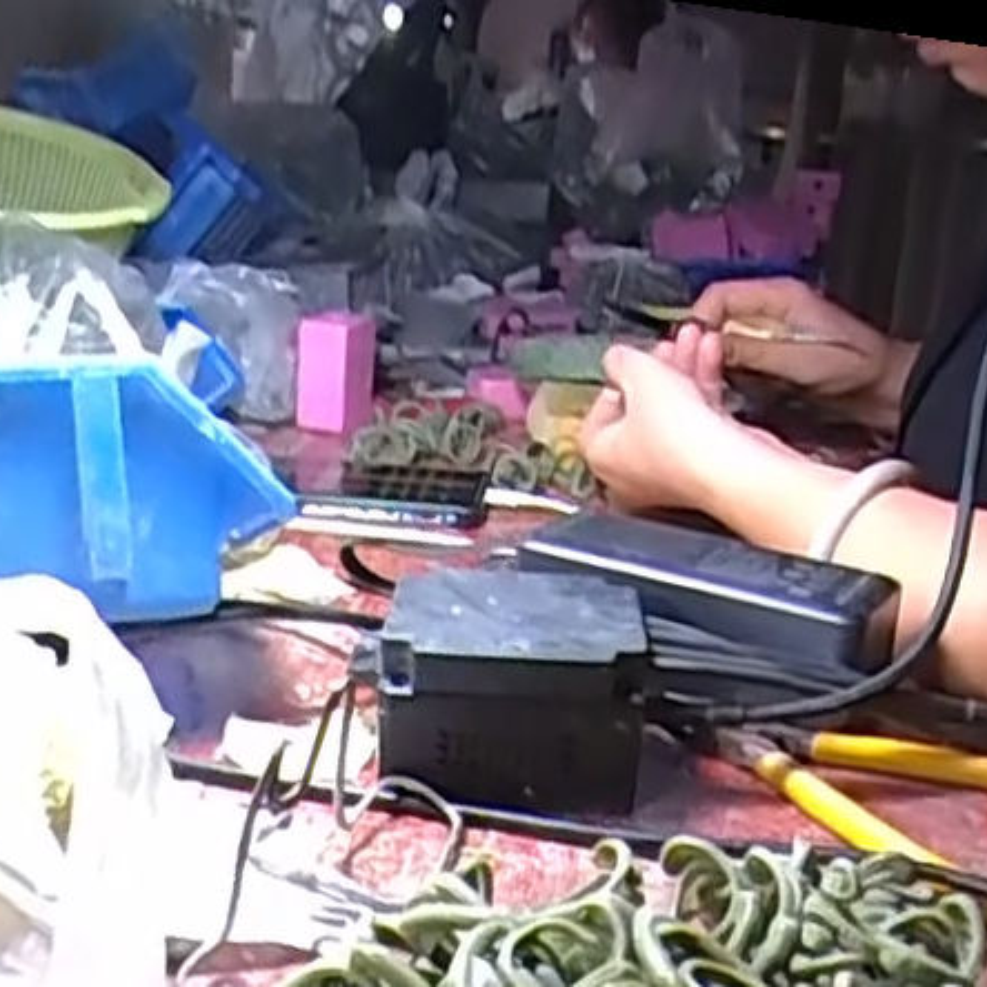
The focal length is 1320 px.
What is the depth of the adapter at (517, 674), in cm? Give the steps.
Edges: (349, 668), (650, 668)
Actual span ≈ 9.4 cm
Span in the image = 650 − 349 = 301 px
Depth = focal length × actual span / span in the image = 1320 × 9.4 / 301 = 41.2 cm
